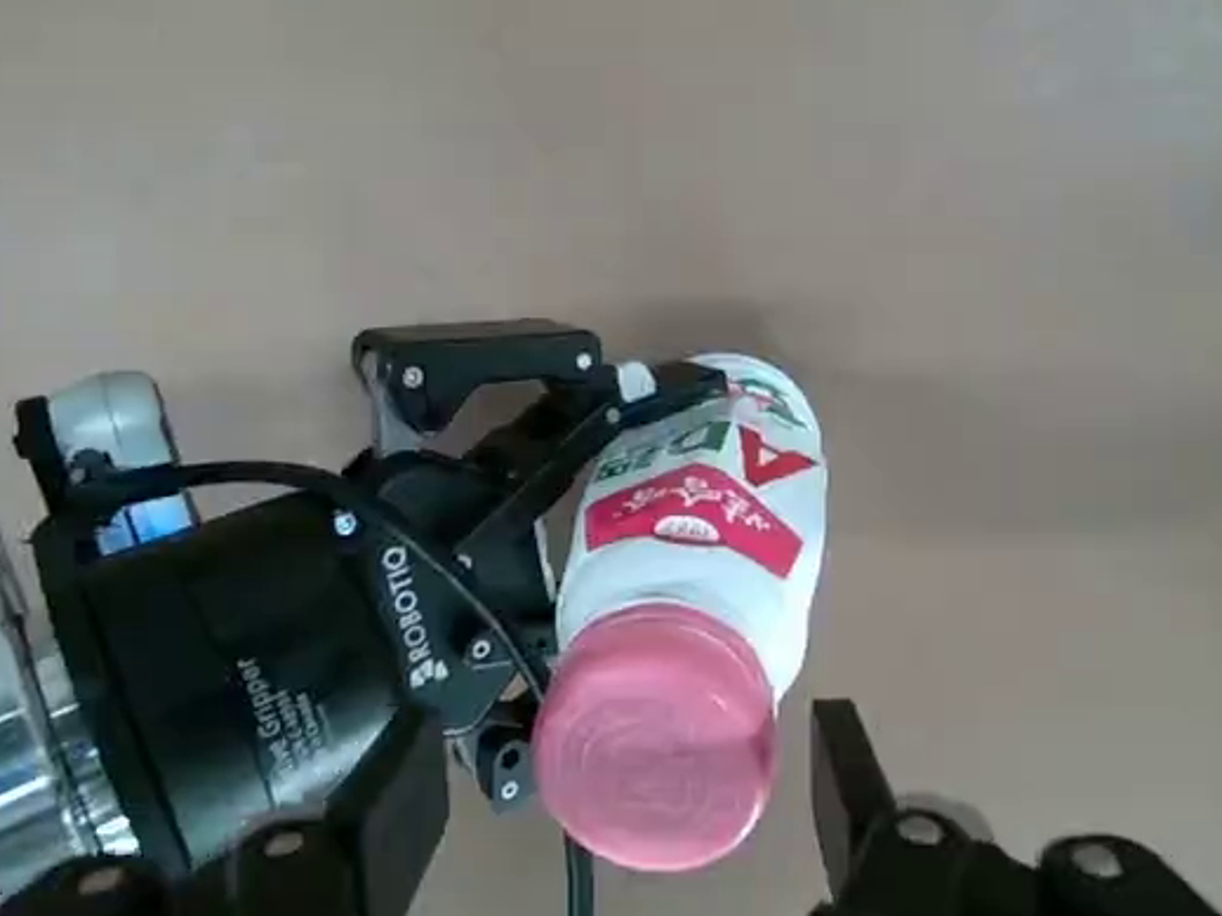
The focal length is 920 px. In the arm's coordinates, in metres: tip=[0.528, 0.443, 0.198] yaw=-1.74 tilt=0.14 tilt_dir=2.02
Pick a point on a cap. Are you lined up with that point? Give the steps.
Cap: pixel (651, 738)
Spot straight below the gripper: (634, 728)
Error right in the image ≈ 0.004 m
Error up in the image ≈ 0.004 m
Image right, in the arm's axes = (cos(yaw), sin(yaw)) = (cos(-1.74), sin(-1.74)) = (-0.168, -0.986)
Image up, in the arm's axes = (-sin(yaw), cos(yaw)) = (0.986, -0.168)
Move = error right × image right + error up × image up = 0.004 × (-0.168, -0.986) + 0.004 × (0.986, -0.168) = (0.003, -0.005) m
Goal = tip + move = (0.528, 0.443) + (0.003, -0.005) = (0.531, 0.438) m
Length of the move = √(0.003² + (-0.005)²) = 0.006 m
Lined up (within 0.02 m)? 0.006 < 0.02, so yes
